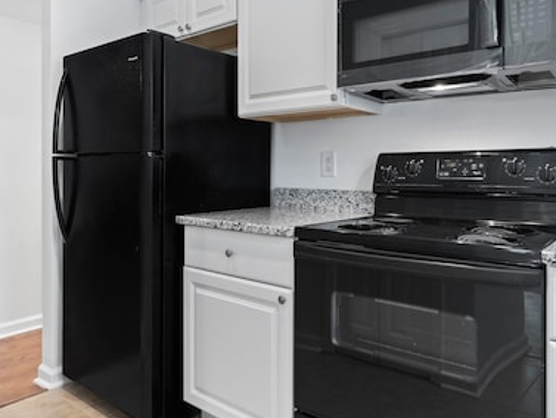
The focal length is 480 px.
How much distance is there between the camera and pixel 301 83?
192 cm

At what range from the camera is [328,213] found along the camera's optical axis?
2.16 meters

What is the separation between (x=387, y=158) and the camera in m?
1.94

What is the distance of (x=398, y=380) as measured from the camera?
4.52 ft

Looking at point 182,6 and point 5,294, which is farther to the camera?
point 5,294

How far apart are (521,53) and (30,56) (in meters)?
3.33

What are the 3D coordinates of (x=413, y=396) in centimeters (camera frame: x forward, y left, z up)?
(135, -38, -52)

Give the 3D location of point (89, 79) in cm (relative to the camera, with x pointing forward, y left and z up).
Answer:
(220, 87, 60)

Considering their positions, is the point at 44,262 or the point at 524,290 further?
the point at 44,262

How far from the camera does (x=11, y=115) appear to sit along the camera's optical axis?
3.41 meters

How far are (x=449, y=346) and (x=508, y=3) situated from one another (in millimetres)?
995

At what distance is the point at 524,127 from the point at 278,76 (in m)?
0.99

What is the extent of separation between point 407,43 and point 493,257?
78 cm

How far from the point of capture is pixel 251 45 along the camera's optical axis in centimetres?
209

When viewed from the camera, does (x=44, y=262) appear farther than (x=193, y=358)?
Yes

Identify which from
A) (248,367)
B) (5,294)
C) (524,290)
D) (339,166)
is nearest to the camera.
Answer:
(524,290)

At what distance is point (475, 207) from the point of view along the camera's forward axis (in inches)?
66.9

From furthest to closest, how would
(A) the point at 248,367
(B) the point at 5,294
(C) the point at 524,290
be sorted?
(B) the point at 5,294 > (A) the point at 248,367 > (C) the point at 524,290

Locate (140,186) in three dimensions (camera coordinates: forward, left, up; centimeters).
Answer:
(198, 56, 10)

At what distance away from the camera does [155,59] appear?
1.92 metres

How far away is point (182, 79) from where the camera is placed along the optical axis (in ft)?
6.62

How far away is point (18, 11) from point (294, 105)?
235 centimetres

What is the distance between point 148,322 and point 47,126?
1236 millimetres
